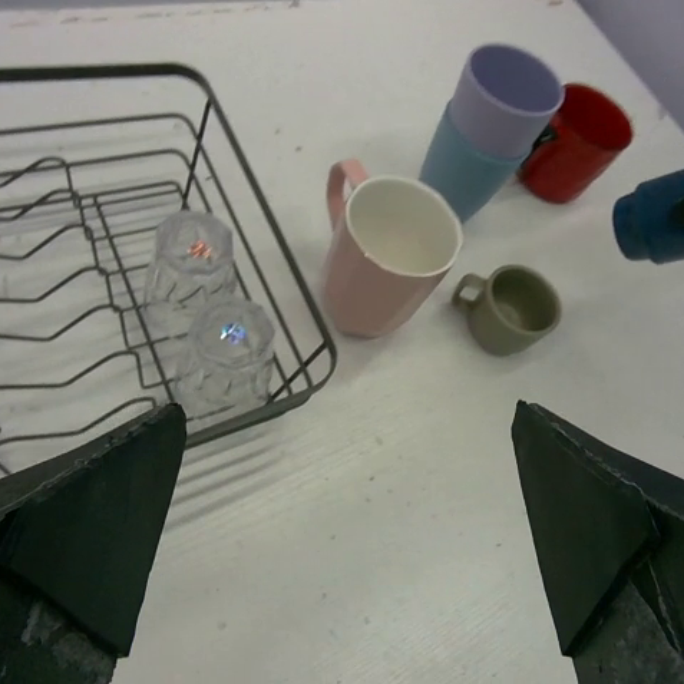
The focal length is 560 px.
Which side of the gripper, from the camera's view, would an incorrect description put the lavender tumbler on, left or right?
Left
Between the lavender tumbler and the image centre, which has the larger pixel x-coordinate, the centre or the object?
The object
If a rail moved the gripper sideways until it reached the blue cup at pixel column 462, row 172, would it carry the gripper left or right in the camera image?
Right
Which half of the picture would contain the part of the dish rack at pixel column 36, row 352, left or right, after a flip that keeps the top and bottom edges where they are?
Right
